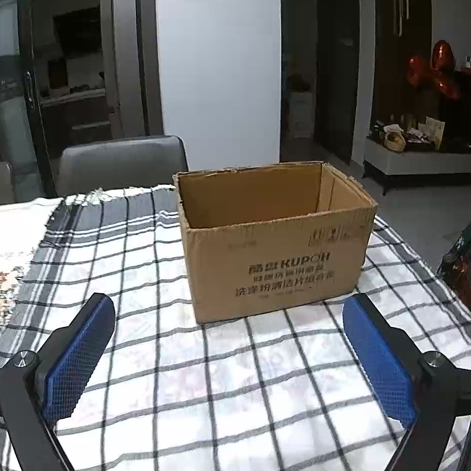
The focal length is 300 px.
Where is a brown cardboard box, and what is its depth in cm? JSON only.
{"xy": [275, 236], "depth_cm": 32.4}
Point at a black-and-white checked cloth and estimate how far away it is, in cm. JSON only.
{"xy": [252, 416], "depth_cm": 26.4}
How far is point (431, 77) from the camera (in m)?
2.040
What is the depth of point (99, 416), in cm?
25.5
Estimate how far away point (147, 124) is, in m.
1.439
